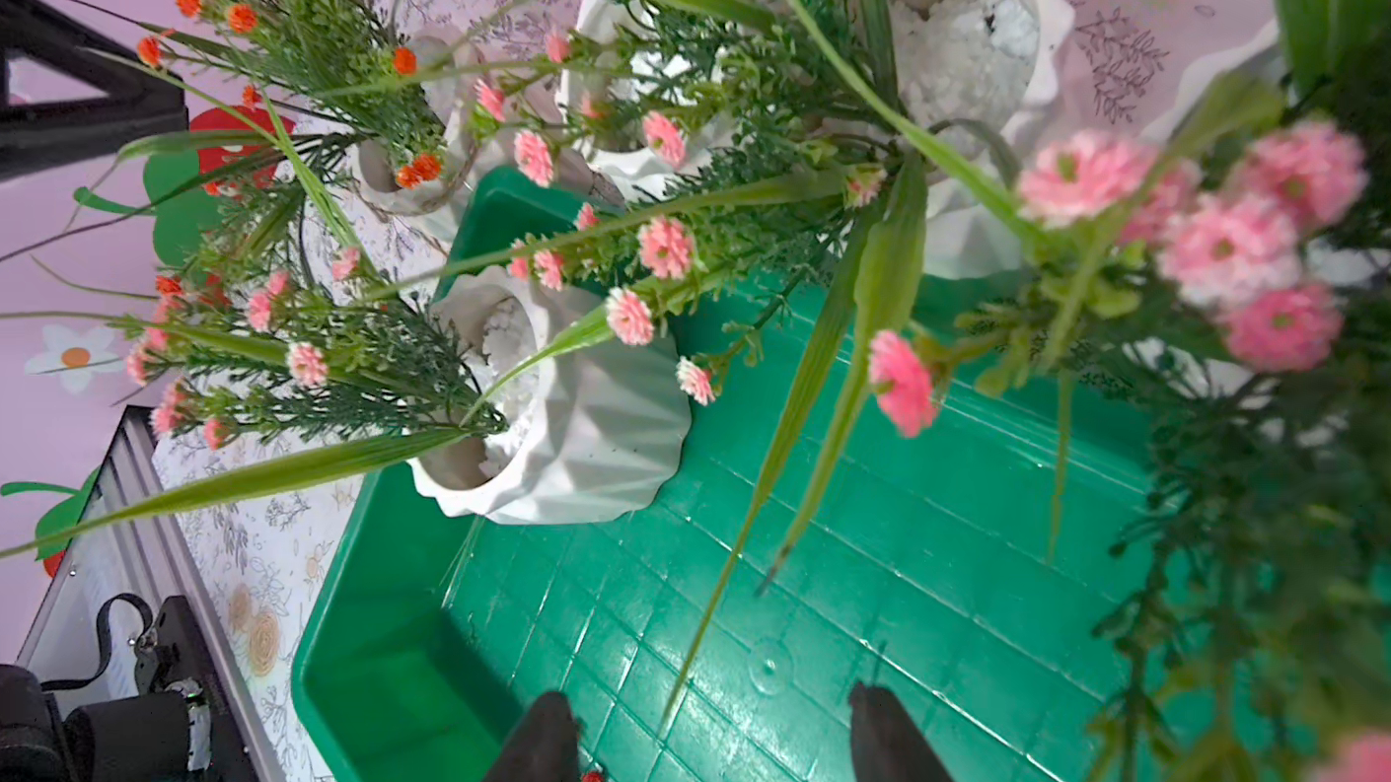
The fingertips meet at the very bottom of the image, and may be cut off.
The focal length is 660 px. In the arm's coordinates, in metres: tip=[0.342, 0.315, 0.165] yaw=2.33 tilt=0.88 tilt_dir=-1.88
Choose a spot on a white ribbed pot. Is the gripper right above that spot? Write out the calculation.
White ribbed pot: pixel (591, 464)
Going straight down, the gripper lands at: (942, 640)
Offset right in the picture ≈ -0.108 m
Offset up in the picture ≈ 0.054 m
Picture right, in the arm's axes = (cos(yaw), sin(yaw)) = (cos(2.33), sin(2.33)) = (-0.688, 0.725)
Picture up, in the arm's axes = (-sin(yaw), cos(yaw)) = (-0.725, -0.688)
Move = offset right × picture right + offset up × picture up = -0.108 × (-0.688, 0.725) + 0.054 × (-0.725, -0.688) = (0.035, -0.115) m
Target = tip + move = (0.342, 0.315) + (0.035, -0.115) = (0.377, 0.200) m
Length of the move = √(0.035² + (-0.115)²) = 0.120 m
Lined up (within 0.02 m)? 0.120 ≥ 0.02, so no
